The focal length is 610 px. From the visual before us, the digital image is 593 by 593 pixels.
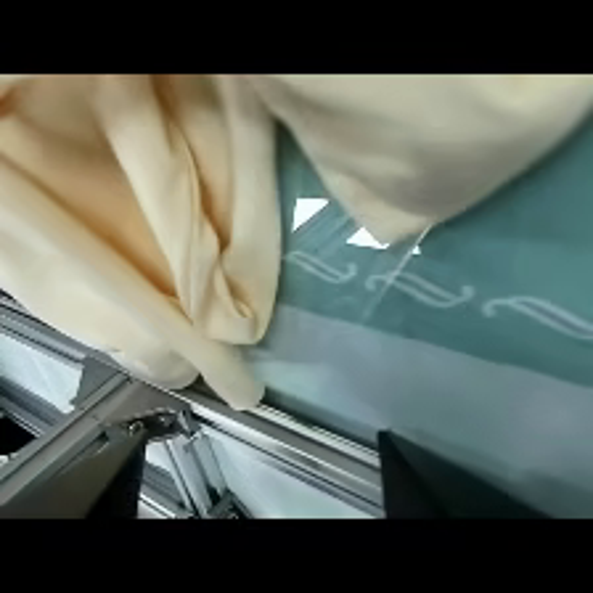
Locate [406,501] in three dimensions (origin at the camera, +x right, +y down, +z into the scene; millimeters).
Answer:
(42, 49, 171)

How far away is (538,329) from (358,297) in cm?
4.9

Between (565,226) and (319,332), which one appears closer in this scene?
(565,226)

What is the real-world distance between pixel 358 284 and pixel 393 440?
51mm

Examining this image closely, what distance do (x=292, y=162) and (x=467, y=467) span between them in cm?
10.4

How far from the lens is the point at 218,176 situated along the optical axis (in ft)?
0.557

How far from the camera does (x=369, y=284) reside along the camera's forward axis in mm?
167

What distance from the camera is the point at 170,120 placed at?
168mm

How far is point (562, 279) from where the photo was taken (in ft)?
0.429

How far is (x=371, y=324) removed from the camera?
0.577 feet

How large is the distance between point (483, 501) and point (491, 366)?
0.035 metres

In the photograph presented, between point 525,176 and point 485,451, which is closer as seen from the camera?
point 525,176

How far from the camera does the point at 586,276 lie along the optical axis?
5.00 inches

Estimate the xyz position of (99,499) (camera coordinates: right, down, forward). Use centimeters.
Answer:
(-3.9, 4.2, 15.0)

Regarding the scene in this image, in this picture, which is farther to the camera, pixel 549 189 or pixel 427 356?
pixel 427 356

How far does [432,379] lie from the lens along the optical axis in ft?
0.567

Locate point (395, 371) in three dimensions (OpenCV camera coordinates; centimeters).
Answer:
(4.1, 1.3, 18.1)

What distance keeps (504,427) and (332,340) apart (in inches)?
2.22

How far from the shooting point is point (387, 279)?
16.2 centimetres

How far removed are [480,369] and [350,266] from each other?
44 millimetres

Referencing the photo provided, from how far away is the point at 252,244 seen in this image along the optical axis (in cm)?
17.8
